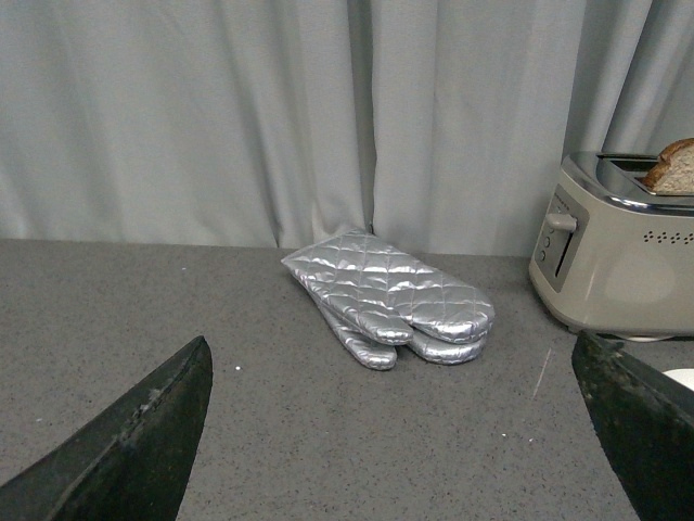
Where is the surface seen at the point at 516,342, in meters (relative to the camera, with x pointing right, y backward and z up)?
(0.207, -0.525, -0.092)

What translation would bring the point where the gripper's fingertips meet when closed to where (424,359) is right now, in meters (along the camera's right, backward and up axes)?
(0.079, -0.395, -0.088)

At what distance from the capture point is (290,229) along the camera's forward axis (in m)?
0.692

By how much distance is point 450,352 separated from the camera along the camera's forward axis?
1.586 ft

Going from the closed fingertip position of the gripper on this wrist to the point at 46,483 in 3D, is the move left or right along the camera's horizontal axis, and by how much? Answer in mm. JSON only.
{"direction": "left", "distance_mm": 52}

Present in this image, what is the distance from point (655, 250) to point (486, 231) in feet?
0.822

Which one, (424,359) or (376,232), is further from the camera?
(376,232)

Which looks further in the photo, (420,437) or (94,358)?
(94,358)

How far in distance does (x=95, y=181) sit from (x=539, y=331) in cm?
66.9

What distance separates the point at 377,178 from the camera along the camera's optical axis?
0.616m

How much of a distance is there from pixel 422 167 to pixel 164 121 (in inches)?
14.36

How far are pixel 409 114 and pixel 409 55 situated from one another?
0.070 metres

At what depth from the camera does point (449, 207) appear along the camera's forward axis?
2.155ft

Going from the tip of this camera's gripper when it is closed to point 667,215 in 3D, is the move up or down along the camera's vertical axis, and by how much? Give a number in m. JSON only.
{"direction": "up", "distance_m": 0.070}

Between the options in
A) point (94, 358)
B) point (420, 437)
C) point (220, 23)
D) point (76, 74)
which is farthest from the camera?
point (76, 74)

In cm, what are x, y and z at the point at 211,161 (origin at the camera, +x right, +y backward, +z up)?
(-19.5, -62.6, 15.3)

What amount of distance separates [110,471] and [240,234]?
0.650 meters

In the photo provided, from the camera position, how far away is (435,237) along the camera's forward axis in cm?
68.7

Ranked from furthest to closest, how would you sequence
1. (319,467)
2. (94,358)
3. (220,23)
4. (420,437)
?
(220,23) → (94,358) → (420,437) → (319,467)

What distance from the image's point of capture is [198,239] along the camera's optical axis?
70.3 cm

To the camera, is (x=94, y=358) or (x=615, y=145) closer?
(x=94, y=358)

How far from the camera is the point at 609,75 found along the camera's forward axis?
532mm

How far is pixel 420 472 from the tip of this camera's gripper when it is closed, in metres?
0.324

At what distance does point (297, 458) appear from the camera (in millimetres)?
387

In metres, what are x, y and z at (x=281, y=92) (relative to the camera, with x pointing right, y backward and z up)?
(-0.088, -0.586, 0.236)

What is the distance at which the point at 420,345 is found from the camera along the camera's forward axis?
492 millimetres

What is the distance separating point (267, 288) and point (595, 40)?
52.6 cm
